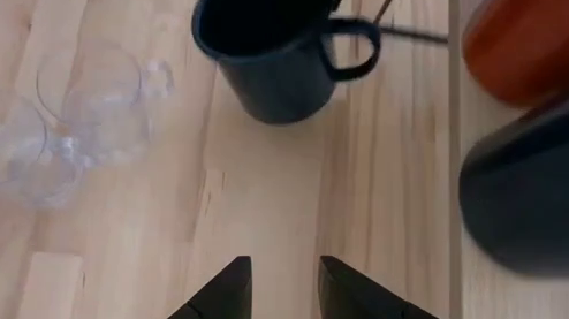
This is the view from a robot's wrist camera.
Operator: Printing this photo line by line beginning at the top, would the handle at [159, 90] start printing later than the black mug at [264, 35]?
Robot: Yes.
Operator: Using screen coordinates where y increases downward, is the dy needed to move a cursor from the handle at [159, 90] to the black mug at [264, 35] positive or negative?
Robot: Negative.
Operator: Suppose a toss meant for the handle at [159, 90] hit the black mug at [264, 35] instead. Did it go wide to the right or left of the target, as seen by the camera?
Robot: Right.
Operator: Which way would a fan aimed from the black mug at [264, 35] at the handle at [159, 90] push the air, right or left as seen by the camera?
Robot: Left.
